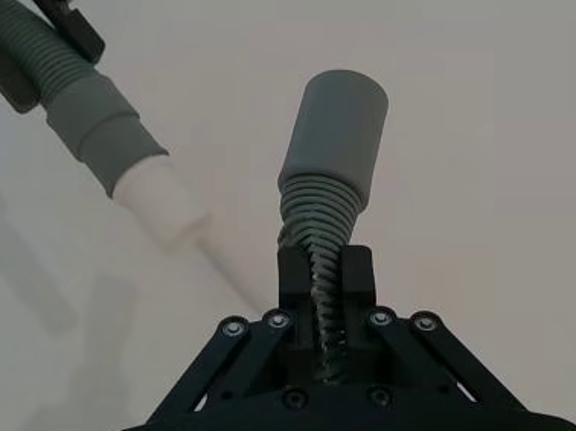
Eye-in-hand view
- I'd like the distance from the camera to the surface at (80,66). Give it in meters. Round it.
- It's about 0.20 meters away.
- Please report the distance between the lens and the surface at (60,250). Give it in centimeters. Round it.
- Roughly 35 centimeters from the viewpoint.
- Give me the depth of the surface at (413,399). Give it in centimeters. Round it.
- The depth is 12 centimeters.
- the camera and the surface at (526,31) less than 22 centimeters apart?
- no
